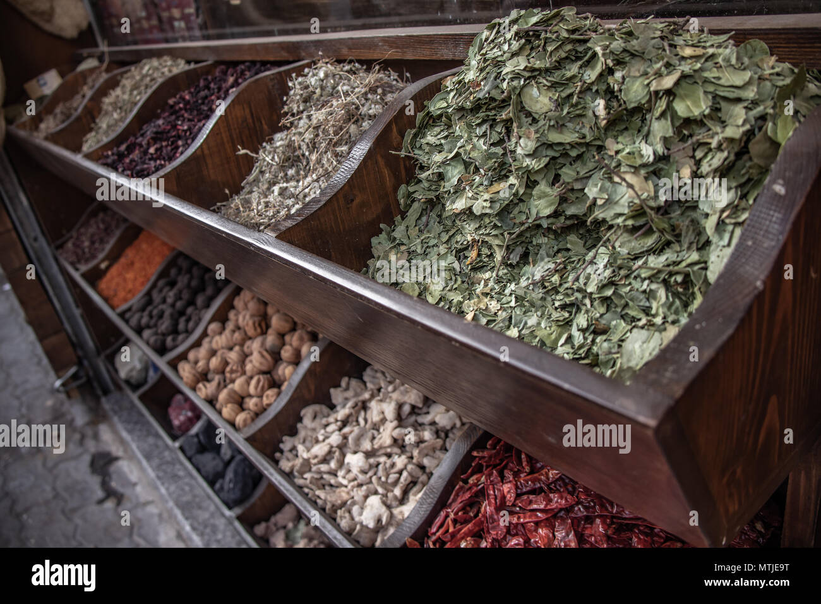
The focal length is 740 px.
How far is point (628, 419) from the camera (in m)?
0.575
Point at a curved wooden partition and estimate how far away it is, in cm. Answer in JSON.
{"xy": [360, 186], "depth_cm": 93.0}
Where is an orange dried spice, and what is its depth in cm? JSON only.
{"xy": [133, 268], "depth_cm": 175.4}
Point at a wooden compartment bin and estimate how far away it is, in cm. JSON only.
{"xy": [64, 96], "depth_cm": 193.9}
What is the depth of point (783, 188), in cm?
62.0
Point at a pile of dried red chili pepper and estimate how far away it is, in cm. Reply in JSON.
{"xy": [549, 508], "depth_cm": 88.9}
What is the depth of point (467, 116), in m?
0.866
